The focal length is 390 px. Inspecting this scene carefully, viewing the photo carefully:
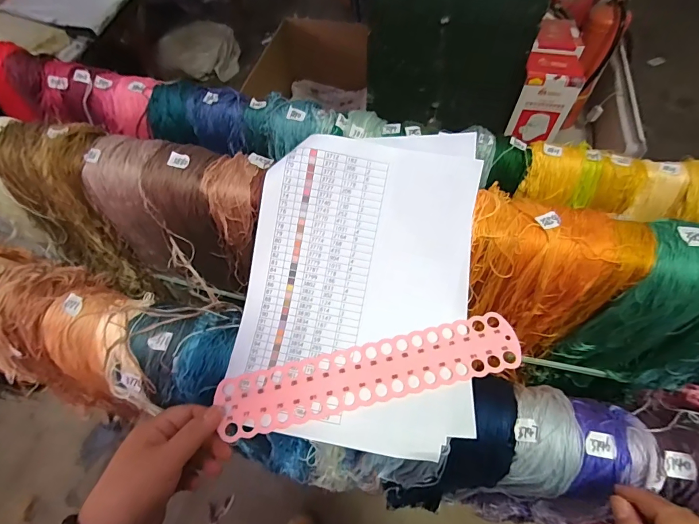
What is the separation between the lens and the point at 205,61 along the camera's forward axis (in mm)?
2431

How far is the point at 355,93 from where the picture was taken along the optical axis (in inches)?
73.19

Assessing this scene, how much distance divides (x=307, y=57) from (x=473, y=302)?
173.4 centimetres

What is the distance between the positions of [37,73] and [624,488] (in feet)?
3.094

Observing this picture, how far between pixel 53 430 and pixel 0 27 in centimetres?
146.9

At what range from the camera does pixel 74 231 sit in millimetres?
539

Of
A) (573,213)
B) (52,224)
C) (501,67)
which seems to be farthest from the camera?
(501,67)

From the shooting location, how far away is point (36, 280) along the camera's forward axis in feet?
1.404

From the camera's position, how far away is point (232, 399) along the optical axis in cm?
37.1

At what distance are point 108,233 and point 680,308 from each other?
68.2cm

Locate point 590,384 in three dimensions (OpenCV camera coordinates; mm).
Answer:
(364, 186, 590)

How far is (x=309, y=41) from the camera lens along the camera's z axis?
1.798 m

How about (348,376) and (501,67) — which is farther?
(501,67)

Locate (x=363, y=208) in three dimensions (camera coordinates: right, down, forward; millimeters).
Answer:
(14, -55, 402)

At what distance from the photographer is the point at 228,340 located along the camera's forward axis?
0.395 meters

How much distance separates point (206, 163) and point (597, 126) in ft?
5.241

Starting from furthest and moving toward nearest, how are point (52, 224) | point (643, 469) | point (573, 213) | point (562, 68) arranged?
point (562, 68) → point (52, 224) → point (573, 213) → point (643, 469)

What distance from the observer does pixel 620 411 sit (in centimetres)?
38.1

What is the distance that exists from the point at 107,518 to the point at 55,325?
21.2 cm

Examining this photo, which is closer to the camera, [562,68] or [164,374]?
[164,374]

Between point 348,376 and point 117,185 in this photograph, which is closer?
point 348,376

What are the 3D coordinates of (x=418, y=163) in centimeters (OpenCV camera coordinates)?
(6.9, -9.9, 39.2)

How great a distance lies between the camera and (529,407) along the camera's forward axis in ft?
1.207
